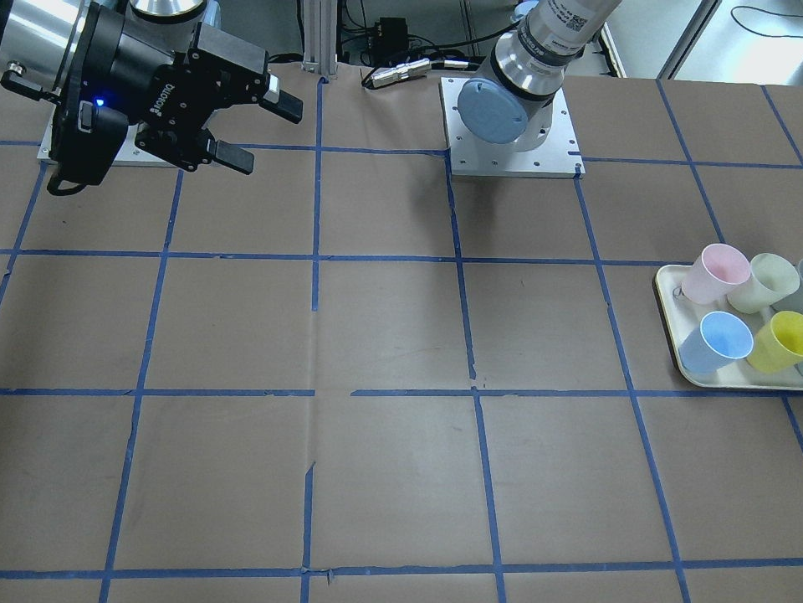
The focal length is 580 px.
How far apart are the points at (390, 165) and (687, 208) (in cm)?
54.5
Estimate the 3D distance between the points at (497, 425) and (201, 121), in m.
0.580
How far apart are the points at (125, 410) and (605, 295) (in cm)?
76.3
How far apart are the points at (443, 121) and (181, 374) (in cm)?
68.5
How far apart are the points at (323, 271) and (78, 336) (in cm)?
38.5
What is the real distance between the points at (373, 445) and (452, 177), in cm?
52.2
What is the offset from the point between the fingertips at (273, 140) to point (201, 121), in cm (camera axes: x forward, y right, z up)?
-3.7, -5.6, 0.6
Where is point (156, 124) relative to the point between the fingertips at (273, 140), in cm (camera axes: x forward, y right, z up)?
-3.1, -9.5, 0.5
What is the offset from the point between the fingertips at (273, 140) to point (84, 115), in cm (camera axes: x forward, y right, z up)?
-14.0, -10.6, -2.3
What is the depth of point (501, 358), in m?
0.896
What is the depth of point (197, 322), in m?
0.901
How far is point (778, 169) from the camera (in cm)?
111.6
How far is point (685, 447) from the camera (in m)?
0.836
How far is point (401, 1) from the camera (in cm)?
239.6
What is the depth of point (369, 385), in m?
0.862
